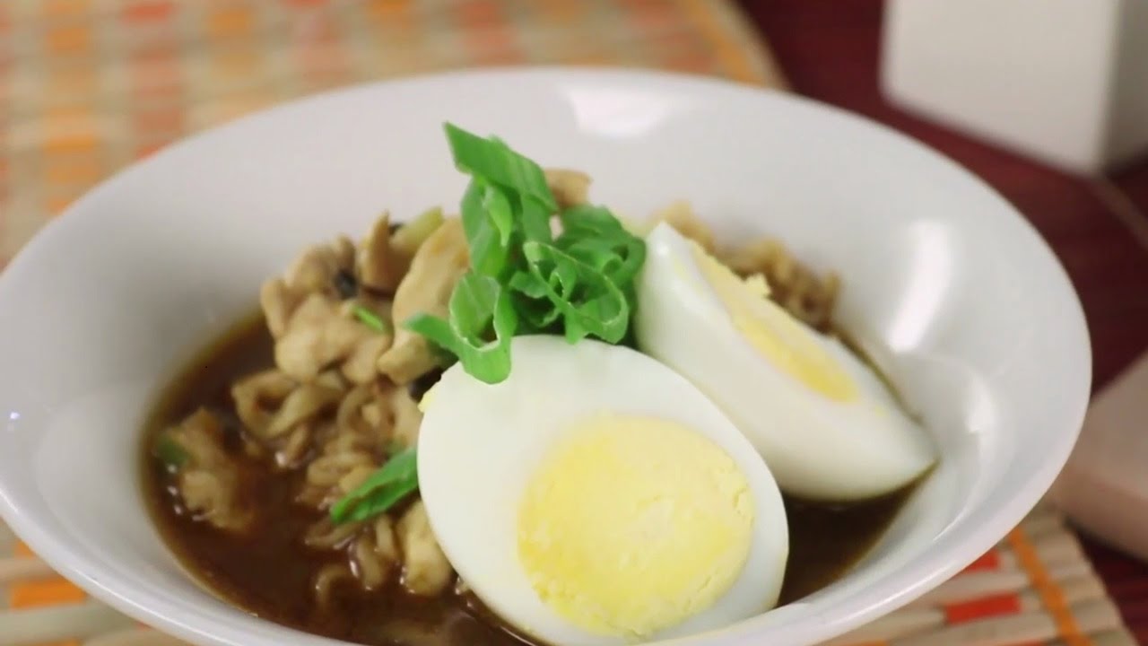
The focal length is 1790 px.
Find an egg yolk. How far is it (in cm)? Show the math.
Position in the image: (632, 524)
Edge pixels: (520, 554), (750, 494)
Size in pixels = sqrt((750 - 520)**2 + (554 - 494)**2) = 238 px
True size ~ 3.0 cm
Depth = focal length * true size / size in pixels = 1790 * 3.0 / 238 = 22.6 cm
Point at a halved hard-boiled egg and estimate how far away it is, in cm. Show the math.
Position in the image: (601, 498)
Edge pixels: (425, 422), (783, 573)
Size in pixels = sqrt((783 - 425)**2 + (573 - 422)**2) = 389 px
True size ~ 5.1 cm
Depth = focal length * true size / size in pixels = 1790 * 5.1 / 389 = 23.5 cm
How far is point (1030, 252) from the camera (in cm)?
25.7
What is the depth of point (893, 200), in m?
0.286
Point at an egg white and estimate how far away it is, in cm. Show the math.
Position in the image: (771, 395)
Edge pixels: (640, 282), (900, 486)
Size in pixels = sqrt((900 - 640)**2 + (486 - 282)**2) = 330 px
True size ~ 4.6 cm
Depth = focal length * true size / size in pixels = 1790 * 4.6 / 330 = 25.0 cm
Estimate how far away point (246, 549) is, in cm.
25.5
